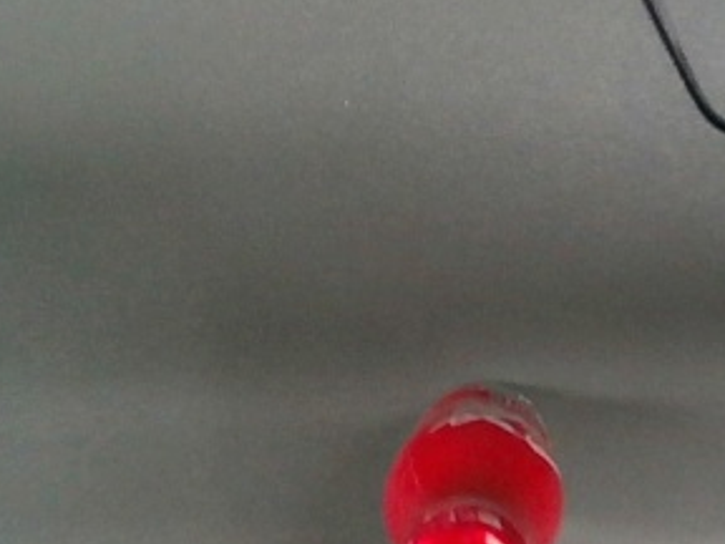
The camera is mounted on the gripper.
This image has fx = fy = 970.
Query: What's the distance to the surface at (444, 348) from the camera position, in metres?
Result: It's 0.378 metres away.
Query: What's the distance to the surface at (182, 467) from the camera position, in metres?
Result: It's 0.390 metres away.
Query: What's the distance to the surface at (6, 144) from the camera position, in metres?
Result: It's 0.403 metres away.
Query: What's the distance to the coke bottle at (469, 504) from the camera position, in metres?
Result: It's 0.228 metres away.
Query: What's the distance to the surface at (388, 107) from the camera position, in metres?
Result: It's 0.384 metres away.
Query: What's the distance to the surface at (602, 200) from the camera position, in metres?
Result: It's 0.372 metres away.
